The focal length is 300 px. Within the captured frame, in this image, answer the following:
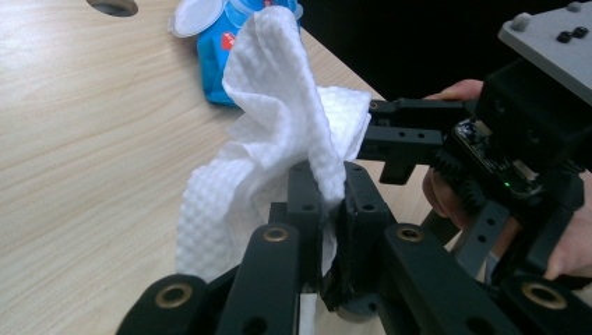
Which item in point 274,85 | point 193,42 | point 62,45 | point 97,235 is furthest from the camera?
point 193,42

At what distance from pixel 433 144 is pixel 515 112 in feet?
0.133

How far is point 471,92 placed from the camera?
0.169 meters

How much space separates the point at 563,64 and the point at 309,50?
38.5 cm

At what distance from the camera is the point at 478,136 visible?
0.490 ft

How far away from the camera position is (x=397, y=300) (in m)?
0.067

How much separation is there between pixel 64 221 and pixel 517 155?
0.259 meters

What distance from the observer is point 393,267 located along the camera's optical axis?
0.064m

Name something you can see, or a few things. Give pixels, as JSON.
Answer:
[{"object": "white textured wipe", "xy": [272, 140]}]

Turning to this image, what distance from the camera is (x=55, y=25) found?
27.7cm

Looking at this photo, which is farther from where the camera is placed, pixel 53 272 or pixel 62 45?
pixel 62 45

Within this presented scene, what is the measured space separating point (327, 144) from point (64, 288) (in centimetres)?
18.4

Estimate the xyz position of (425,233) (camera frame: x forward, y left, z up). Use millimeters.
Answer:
(69, -29, -15)

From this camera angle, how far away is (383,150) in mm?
166

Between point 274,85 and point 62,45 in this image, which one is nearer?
point 274,85

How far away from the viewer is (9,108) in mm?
219

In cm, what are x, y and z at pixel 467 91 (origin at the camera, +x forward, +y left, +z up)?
(16.9, -9.6, 4.3)

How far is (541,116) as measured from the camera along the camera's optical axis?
0.379 feet
